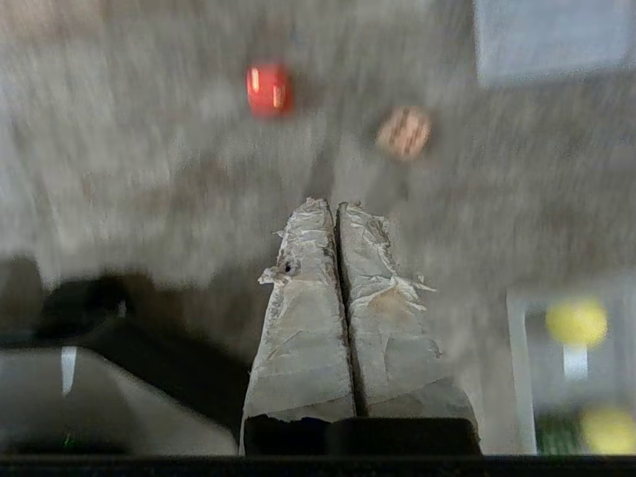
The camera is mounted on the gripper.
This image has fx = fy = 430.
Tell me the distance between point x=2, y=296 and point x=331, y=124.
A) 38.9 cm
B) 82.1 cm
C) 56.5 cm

C)

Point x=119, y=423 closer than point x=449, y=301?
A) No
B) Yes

B)

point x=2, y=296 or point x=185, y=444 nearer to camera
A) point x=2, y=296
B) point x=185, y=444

B)

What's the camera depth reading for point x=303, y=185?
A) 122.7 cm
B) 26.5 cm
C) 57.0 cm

C)

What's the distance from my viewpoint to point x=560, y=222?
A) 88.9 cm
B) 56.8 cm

B)

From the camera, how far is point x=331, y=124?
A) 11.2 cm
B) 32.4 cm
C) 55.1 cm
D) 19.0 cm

C)

